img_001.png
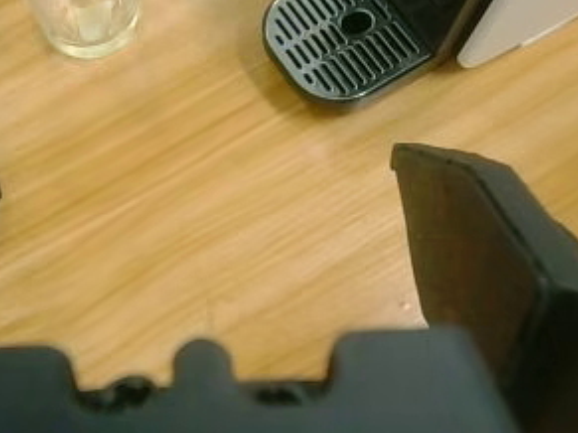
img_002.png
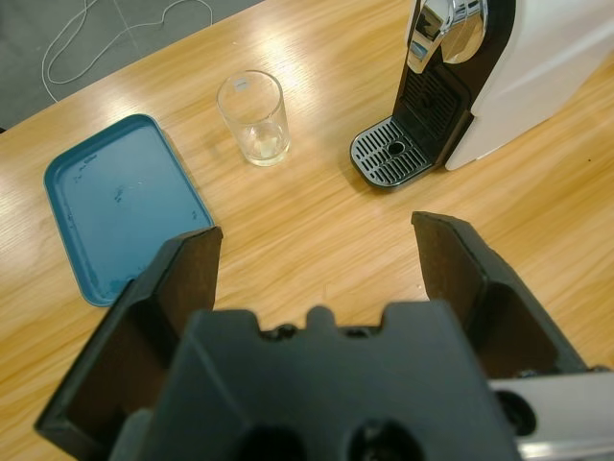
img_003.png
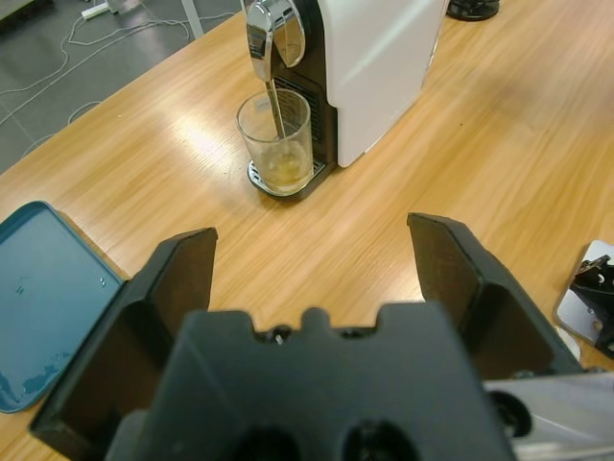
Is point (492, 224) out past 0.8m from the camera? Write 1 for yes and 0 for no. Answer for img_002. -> 0
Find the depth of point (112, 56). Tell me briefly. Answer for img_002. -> Around 1.491m.
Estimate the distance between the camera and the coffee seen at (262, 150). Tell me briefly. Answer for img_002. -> 0.349m from the camera.
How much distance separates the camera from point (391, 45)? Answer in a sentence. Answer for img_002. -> Its depth is about 0.419m.
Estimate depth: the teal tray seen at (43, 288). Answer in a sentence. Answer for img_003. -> It's about 0.332m away.
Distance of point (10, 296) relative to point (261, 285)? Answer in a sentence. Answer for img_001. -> That's roughly 0.142m.
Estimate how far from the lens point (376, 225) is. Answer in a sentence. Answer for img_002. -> I'd estimate 0.340m.
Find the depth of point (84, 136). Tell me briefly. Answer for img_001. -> 0.346m or so.
